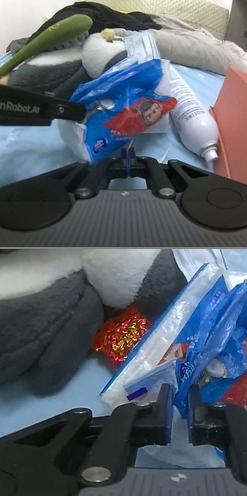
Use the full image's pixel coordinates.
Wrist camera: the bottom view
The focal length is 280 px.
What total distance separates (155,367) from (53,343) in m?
0.089

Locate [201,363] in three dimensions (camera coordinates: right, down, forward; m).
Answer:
(0.043, -0.005, 0.152)

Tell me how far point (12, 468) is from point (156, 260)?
210 millimetres

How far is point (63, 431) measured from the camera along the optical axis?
89 mm

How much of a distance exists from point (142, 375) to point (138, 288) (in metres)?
0.100

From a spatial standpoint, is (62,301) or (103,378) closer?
(62,301)

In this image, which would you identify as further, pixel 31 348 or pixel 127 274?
pixel 127 274

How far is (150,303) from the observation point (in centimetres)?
24.6

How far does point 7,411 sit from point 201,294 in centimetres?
16.8

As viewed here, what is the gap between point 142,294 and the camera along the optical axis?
0.767 feet

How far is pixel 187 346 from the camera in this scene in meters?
0.161

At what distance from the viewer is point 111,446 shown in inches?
3.11

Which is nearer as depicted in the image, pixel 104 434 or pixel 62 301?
pixel 104 434

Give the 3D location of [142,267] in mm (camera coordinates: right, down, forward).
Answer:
(15, -86, 223)

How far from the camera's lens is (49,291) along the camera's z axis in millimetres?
195

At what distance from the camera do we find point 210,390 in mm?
152

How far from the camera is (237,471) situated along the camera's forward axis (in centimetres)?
6.4
